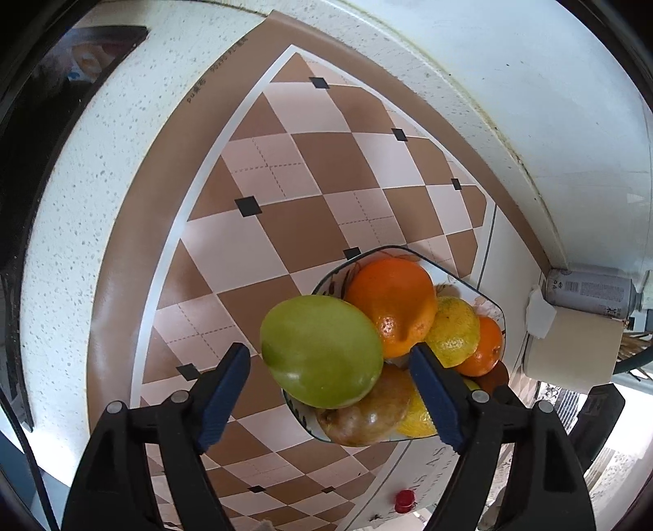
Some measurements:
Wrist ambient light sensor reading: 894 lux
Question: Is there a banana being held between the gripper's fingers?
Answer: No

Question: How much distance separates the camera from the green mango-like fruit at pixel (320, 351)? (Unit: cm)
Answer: 9.3 cm.

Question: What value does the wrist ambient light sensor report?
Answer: The wrist ambient light sensor reports 894 lux.

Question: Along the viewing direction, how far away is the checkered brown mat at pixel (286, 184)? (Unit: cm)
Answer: 15.6 cm.

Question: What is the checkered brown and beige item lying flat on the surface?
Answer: A mat

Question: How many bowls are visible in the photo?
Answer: One bowl

